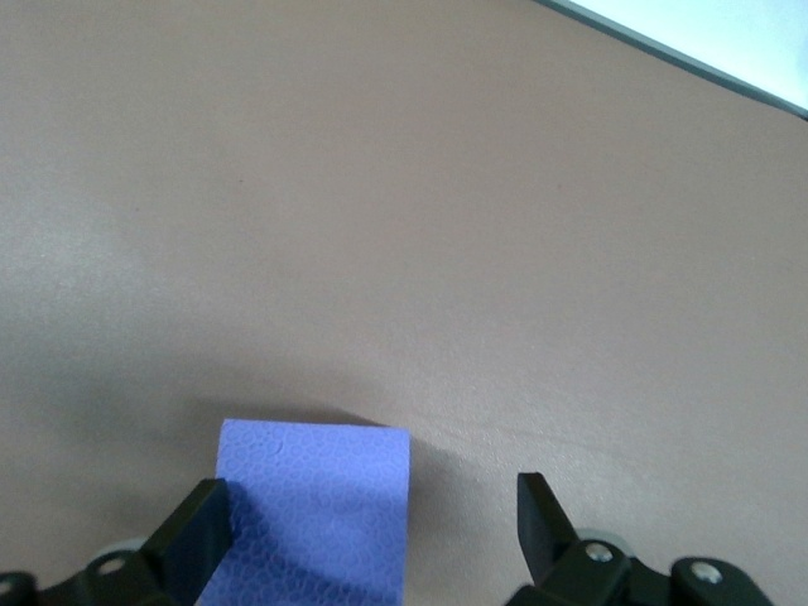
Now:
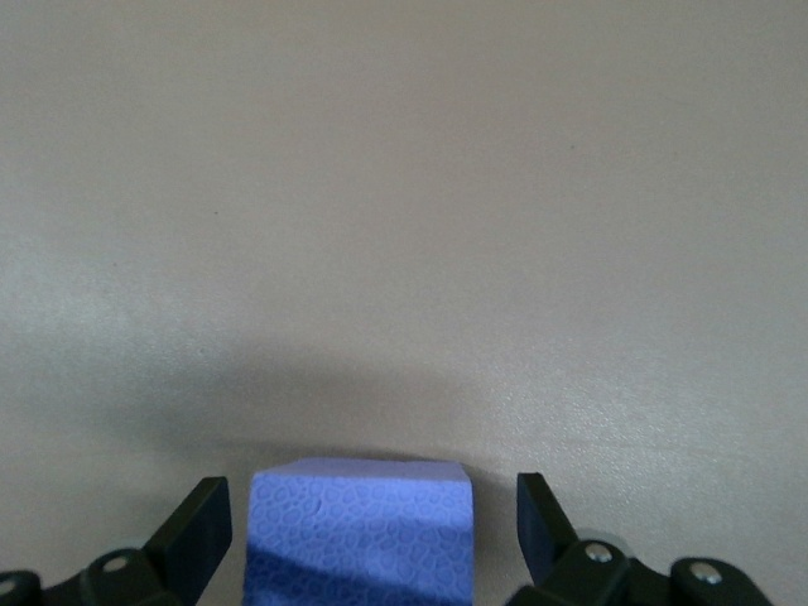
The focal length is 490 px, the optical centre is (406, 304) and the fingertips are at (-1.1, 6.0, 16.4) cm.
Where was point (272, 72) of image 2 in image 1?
[311, 64]
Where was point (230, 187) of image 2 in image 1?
[257, 160]
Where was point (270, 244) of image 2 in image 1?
[287, 218]
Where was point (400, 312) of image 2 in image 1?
[393, 299]
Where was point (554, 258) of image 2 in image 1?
[530, 276]
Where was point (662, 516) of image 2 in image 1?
[582, 505]
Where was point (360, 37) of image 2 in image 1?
[394, 50]
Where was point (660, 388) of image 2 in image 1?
[598, 398]
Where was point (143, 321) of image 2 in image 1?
[156, 266]
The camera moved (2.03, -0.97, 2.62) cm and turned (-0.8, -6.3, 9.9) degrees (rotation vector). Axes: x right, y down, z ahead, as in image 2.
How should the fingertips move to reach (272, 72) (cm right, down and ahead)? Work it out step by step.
Match in image 1: (311, 64)
Lens distortion: small
With the camera's turn undone = (311, 64) rotated by (0.8, 6.3, -9.9) degrees = (326, 75)
Disparity in x = 326 - 272 = 54 px
Pixels from centre = 326 - 406 = -80 px
Depth = (focal length × move right - pixels from centre × move ahead) / disparity = (490 × 2.03 - (-80) × 2.62) / 54 = (994.7 - (-209.6)) / 54 = 1204.3 / 54 = 22.3 cm
Right of the camera ≈ -6.2 cm
Down from the camera ≈ -10.6 cm
From the fingertips = (right, down, depth) - fingertips = (-6.2, -10.6, 22.3) - (-1.1, 6.0, 16.4) = (-5.1, -16.6, 5.9) cm
Between the fingers? no
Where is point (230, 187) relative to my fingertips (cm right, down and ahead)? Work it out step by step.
Match in image 1: (257, 160)
Lens distortion: small
With the camera's turn undone = (257, 160) rotated by (0.8, 6.3, -9.9) degrees = (291, 179)
Disparity in x = 291 - 230 = 61 px
Pixels from centre = 291 - 406 = -115 px
Depth = (focal length × move right - pixels from centre × move ahead) / disparity = (490 × 2.03 - (-115) × 2.62) / 61 = (994.7 - (-301.3)) / 61 = 1296 / 61 = 21.2 cm
Right of the camera = (x - centre x) × depth / focal length = (230 - 406) × 21.2 / 490 = -7.6 cm
Down from the camera = (y - centre y) × depth / focal length = (187 - 304) × 21.2 / 490 = -5.1 cm
From the fingertips = (right, down, depth) - fingertips = (-7.6, -5.1, 21.2) - (-1.1, 6.0, 16.4) = (-6.5, -11.1, 4.8) cm
Between the fingers? no
